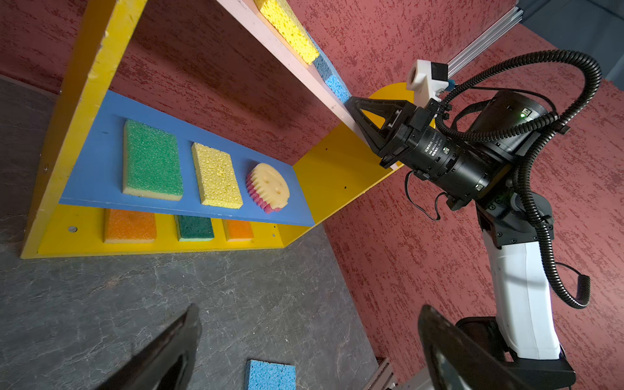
Operator: What is the depth value of the green sponge @ (152, 174)?
(1) 65.4 cm
(2) 31.1 cm
(3) 137.8 cm
(4) 290.1 cm
Robot: 2
Operator: Check which of the round smiley sponge @ (267, 187) and the yellow sponge @ (219, 192) is farther from the camera.
(1) the round smiley sponge
(2) the yellow sponge
Robot: 1
Operator: What's the camera depth reading for the orange sponge @ (128, 226)?
(1) 20.2 cm
(2) 37.3 cm
(3) 10.9 cm
(4) 5.9 cm
Robot: 2
Operator: How much is the width of the round smiley sponge @ (267, 187)?
(1) 10.0 cm
(2) 18.5 cm
(3) 5.4 cm
Robot: 1
